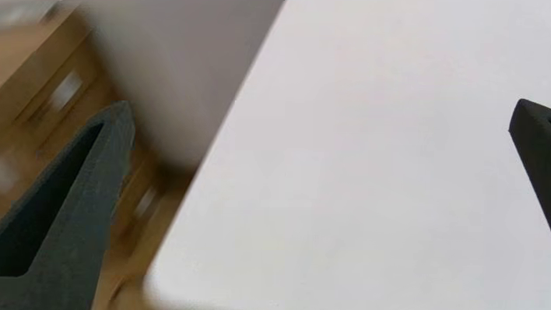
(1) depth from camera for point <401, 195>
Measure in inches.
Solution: 15.3in
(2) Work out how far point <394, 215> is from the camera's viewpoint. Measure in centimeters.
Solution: 37.9cm
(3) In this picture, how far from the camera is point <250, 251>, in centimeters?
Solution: 39.1cm
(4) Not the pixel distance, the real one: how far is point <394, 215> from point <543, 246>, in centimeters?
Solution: 10.3cm
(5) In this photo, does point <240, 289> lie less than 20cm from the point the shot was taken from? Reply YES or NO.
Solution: NO
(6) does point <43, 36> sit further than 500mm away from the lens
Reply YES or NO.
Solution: YES
